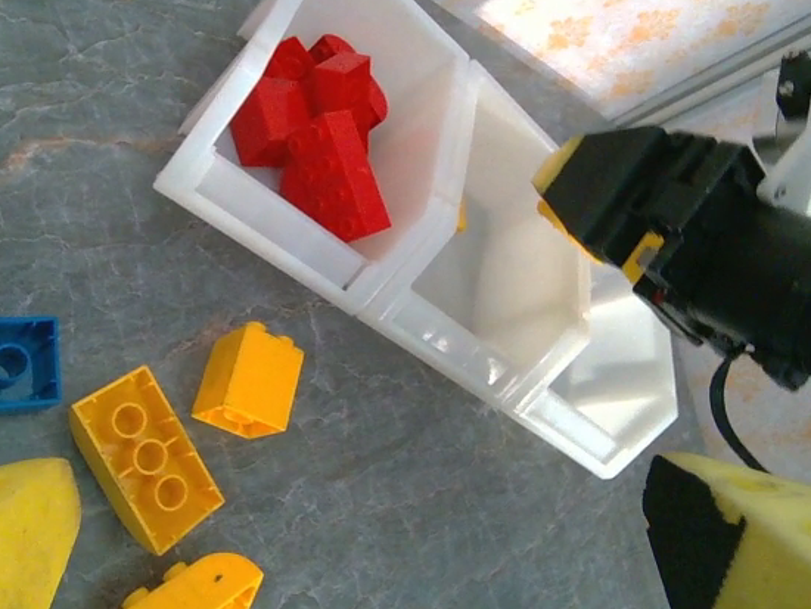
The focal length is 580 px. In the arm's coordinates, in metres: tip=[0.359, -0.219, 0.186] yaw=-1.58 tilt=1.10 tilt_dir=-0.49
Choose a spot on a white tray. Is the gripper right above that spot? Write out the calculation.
White tray: at (263, 221)
Where the gripper would land: (48, 523)
Offset right in the image ≈ 0.056 m
Offset up in the image ≈ 0.131 m
Image right, in the arm's axes = (cos(yaw), sin(yaw)) = (cos(-1.58), sin(-1.58)) = (-0.009, -1.000)
Image up, in the arm's axes = (-sin(yaw), cos(yaw)) = (1.000, -0.009)
Move = offset right × image right + offset up × image up = 0.056 × (-0.009, -1.000) + 0.131 × (1.000, -0.009) = (0.130, -0.057) m
New position = tip + move = (0.359, -0.219) + (0.130, -0.057) = (0.489, -0.276) m
Distance to move = √(0.130² + (-0.057)²) = 0.142 m
Lined up (within 0.02 m)? 0.142 ≥ 0.02, so no
